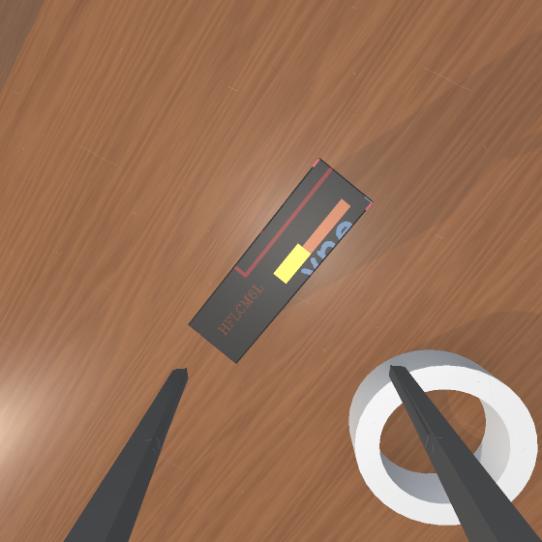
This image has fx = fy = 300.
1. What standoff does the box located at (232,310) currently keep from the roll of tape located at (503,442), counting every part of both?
Approximately 8.1 cm
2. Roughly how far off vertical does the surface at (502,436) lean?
Approximately 0 deg
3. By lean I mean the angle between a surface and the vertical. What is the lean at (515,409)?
Approximately 90 deg
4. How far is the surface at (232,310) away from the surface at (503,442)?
Approximately 18.8 cm
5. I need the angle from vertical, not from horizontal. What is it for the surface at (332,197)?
Approximately 90 deg
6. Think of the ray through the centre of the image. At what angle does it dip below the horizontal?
Approximately 81 deg
